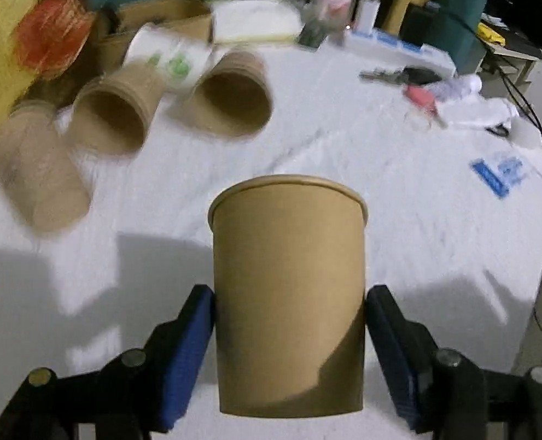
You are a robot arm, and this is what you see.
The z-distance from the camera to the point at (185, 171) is 11.0 in.
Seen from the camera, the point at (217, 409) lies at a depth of 6.8 in.
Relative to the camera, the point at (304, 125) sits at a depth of 13.2 in.
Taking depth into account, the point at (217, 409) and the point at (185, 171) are 7.5 in apart.
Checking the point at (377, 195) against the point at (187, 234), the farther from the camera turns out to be the point at (377, 195).
